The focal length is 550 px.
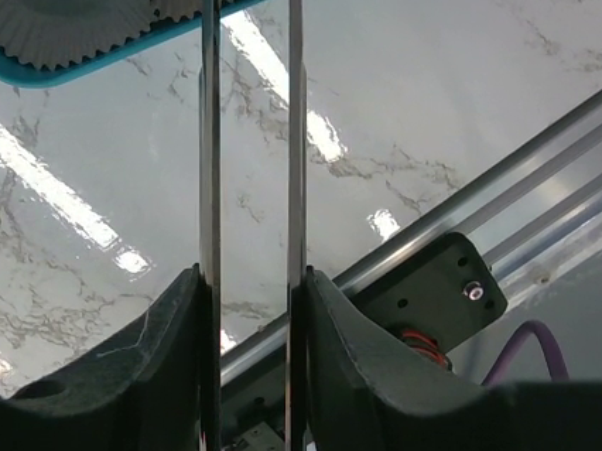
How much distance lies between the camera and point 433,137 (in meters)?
0.281

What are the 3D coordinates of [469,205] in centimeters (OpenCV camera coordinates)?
(9.1, -1.1, 30.7)

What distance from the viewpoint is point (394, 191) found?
290 millimetres

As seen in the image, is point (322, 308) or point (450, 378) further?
point (322, 308)

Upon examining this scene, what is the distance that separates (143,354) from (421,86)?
214 mm

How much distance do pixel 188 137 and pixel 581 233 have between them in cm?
23.5

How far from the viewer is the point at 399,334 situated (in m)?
0.324

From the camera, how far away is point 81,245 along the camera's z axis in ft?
0.844

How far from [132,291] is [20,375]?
0.078 m

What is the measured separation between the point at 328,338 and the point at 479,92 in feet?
0.694

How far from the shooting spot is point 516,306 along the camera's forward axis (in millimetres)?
350

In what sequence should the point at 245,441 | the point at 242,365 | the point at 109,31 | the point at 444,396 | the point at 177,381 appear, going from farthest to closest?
the point at 245,441, the point at 242,365, the point at 109,31, the point at 177,381, the point at 444,396

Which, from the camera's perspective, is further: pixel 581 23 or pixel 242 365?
pixel 242 365

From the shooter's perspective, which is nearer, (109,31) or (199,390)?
(199,390)

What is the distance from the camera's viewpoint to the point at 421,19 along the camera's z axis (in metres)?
0.249

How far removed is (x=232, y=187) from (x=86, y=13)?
0.329ft

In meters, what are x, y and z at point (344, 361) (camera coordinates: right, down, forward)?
(0.007, 0.021, 0.087)

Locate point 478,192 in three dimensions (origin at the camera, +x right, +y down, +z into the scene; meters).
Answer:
(0.095, -0.018, 0.304)

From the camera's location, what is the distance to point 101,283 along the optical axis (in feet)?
0.886

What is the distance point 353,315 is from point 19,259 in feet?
0.663

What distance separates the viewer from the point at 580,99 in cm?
29.3

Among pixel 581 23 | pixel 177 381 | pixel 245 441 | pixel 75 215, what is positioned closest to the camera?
pixel 177 381

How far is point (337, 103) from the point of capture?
0.846 ft
